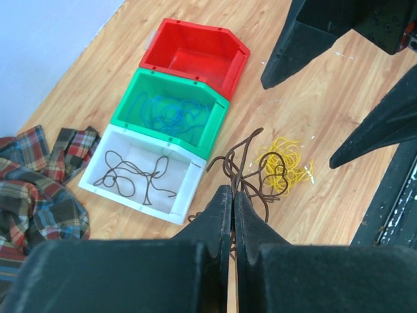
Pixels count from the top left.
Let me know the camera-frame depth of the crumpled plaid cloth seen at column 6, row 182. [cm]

around 52.3 cm

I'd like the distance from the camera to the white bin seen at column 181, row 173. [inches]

around 20.9 in

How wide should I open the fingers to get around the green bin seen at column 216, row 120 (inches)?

around 4.7 in

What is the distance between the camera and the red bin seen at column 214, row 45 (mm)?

around 571 mm

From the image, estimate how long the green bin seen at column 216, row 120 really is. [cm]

around 18.4 cm

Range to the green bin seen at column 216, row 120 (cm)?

around 51.7 cm

